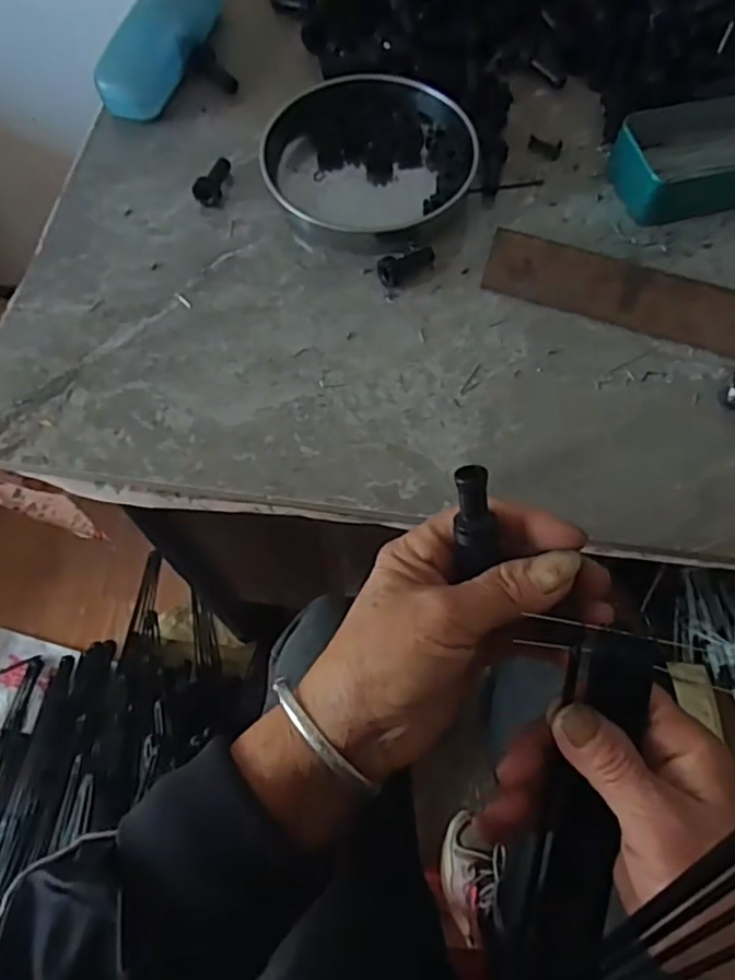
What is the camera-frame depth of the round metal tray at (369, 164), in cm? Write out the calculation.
Opposite edges: (258, 158), (479, 158)
Actual span parallel to the image plane ≈ 14.7 cm
Span in pixels = 479 − 258 = 221 px
Focal length ≈ 660 px
Distance from the camera = focal length × actual span / span in pixels = 660 × 14.7 / 221 = 43.9 cm
